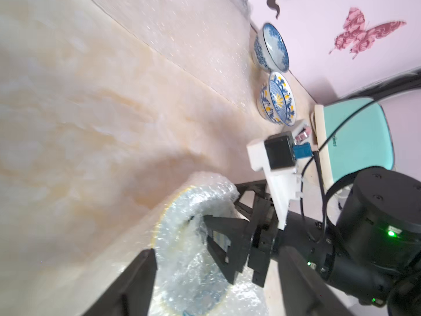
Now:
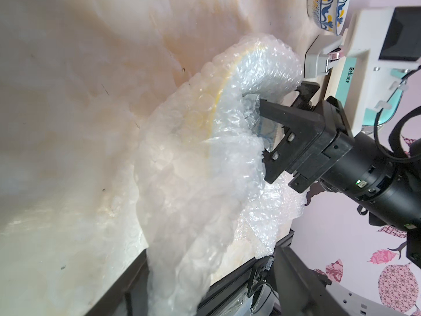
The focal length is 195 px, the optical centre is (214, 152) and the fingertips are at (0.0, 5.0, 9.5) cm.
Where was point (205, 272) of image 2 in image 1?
out of view
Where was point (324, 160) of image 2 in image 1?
[262, 255]
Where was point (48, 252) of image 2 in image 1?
out of view
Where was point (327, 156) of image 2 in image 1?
[262, 251]
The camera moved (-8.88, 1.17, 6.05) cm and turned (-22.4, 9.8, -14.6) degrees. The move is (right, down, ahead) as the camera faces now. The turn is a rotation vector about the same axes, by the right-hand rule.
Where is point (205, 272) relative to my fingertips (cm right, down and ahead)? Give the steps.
In image 1: out of view, so can't triangulate
Depth ≈ 8.0 cm
Right of the camera ≈ -0.4 cm
Down from the camera ≈ 4.6 cm
Offset = (right, down, depth) - fingertips = (-0.4, 4.6, 8.0) - (0.0, 5.0, 9.5) = (-0.4, -0.4, -1.5) cm
Between the fingers? maybe
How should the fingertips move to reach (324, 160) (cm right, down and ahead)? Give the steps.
In image 1: (262, 255)
Lens distortion: small
Without the rotation = (262, 255) rotated by (22.4, -9.8, 14.6) degrees = (209, 174)
Parallax in x = 209 - 324 = -115 px
Pixels from centre = 209 - 214 = -5 px
Depth = (focal length × move right - pixels from centre × move ahead) / parallax = (195 × (-8.88) - (-5) × 6.05) / (-115) = (-1731.6 - (-30.25)) / (-115) = -1701.35 / (-115) = 14.8 cm
Right of the camera = (x - centre x) × depth / focal length = (324 - 214) × 14.8 / 195 = 8.3 cm
Down from the camera = (y - centre y) × depth / focal length = (160 - 152) × 14.8 / 195 = 0.6 cm
Offset = (right, down, depth) - fingertips = (8.3, 0.6, 14.8) - (0.0, 5.0, 9.5) = (8.3, -4.4, 5.3) cm
Between the fingers? no
